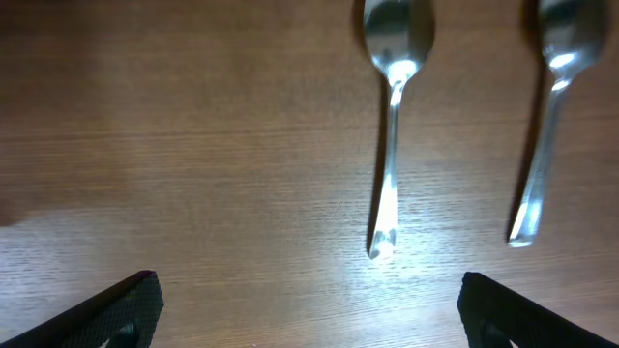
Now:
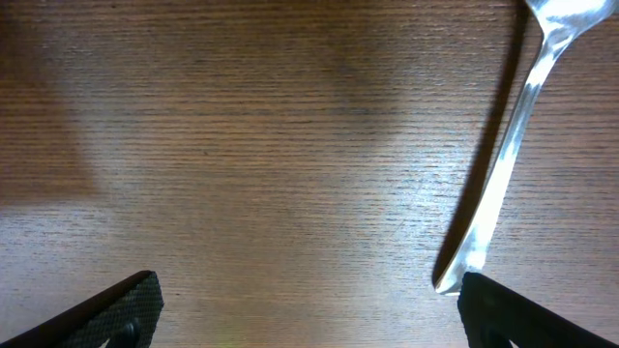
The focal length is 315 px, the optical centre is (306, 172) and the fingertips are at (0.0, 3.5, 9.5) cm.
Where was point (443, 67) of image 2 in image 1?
[348, 102]
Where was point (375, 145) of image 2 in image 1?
[316, 150]
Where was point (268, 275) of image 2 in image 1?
[248, 257]
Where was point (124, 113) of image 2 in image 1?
[153, 134]
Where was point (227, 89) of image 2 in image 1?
[222, 117]
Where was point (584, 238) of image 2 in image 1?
[456, 208]
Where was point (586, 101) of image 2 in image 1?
[429, 118]
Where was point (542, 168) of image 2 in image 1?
[417, 160]
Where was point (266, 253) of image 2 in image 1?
[246, 237]
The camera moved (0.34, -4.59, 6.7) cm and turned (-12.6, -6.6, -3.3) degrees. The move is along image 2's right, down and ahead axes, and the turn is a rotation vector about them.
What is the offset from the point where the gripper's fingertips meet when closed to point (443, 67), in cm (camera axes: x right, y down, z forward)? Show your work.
In image 1: (348, 102)
Lens distortion: small
With the camera's turn undone = (348, 102) rotated by (12.6, 6.6, 3.3) degrees = (397, 25)
Parallax in x = 397 - 443 = -46 px
Pixels from centre = 397 - 306 = 91 px
Depth = (focal length · move right - pixels from centre · move ahead) / parallax = (315 · 0.34 - 91 · 6.7) / (-46) = (107.1 - 609.7) / (-46) = -502.6 / (-46) = 10.9 cm
Right of the camera = (x - centre x) · depth / focal length = (443 - 306) · 10.9 / 315 = 4.7 cm
Down from the camera = (y - centre y) · depth / focal length = (67 - 172) · 10.9 / 315 = -3.6 cm
From the fingertips = (right, down, depth) - fingertips = (4.7, -3.6, 10.9) - (0.0, 3.5, 9.5) = (4.7, -7.1, 1.4) cm
Is that point where the fingertips would close? no
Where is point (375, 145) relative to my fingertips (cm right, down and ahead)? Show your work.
In image 1: (316, 150)
Lens distortion: small
With the camera's turn undone = (316, 150) rotated by (12.6, 6.6, 3.3) degrees = (357, 79)
Parallax in y = 79 - 145 = -66 px
Pixels from centre = 79 - 172 = -93 px
Depth = (focal length · move down - pixels from centre · move ahead) / parallax = (315 · (-4.59) - (-93) · 6.7) / (-66) = (-1445.85 - (-623.1)) / (-66) = -822.75 / (-66) = 12.5 cm
Right of the camera = (x - centre x) · depth / focal length = (375 - 306) · 12.5 / 315 = 2.7 cm
Down from the camera = (y - centre y) · depth / focal length = (145 - 172) · 12.5 / 315 = -1.1 cm
From the fingertips = (right, down, depth) - fingertips = (2.7, -1.1, 12.5) - (0.0, 3.5, 9.5) = (2.7, -4.6, 3.0) cm
Is that point where the fingertips would close? no
